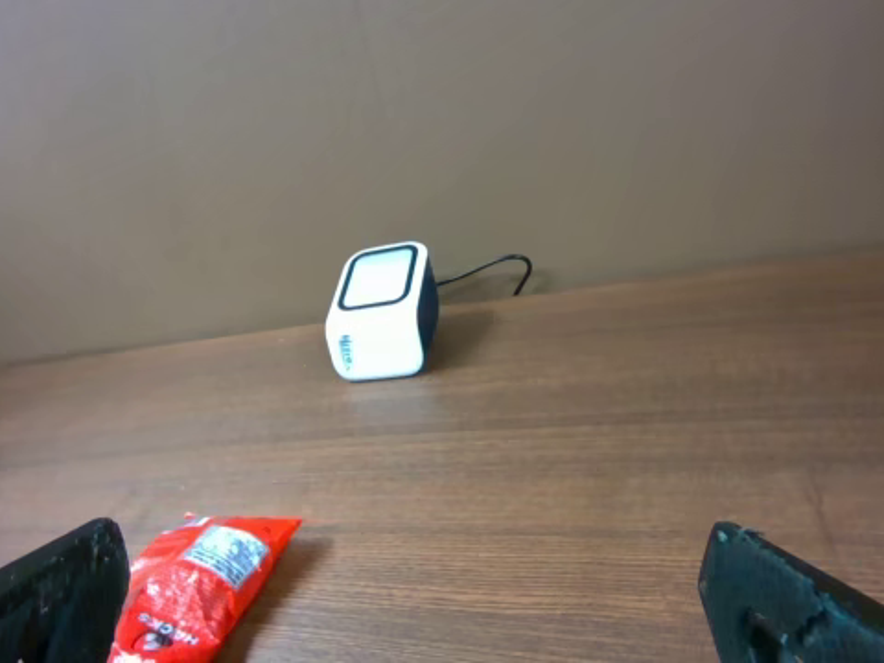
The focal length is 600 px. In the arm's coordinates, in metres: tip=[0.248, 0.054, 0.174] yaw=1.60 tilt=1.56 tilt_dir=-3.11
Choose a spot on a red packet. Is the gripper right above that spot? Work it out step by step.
Red packet: pixel (201, 569)
Where the gripper would land: below the image
Offset right in the image ≈ -0.160 m
Offset up in the image ≈ 0.168 m
Image right, in the arm's axes = (cos(yaw), sin(yaw)) = (cos(1.60), sin(1.60)) = (-0.029, 1.000)
Image up, in the arm's axes = (-sin(yaw), cos(yaw)) = (-1.000, -0.029)
Move = offset right × image right + offset up × image up = -0.160 × (-0.029, 1.000) + 0.168 × (-1.000, -0.029) = (-0.163, -0.165) m
New position = tip + move = (0.248, 0.054) + (-0.163, -0.165) = (0.085, -0.111) m
Distance to move = √((-0.163)² + (-0.165)²) = 0.232 m
Lined up (within 0.02 m)? 0.232 ≥ 0.02, so no
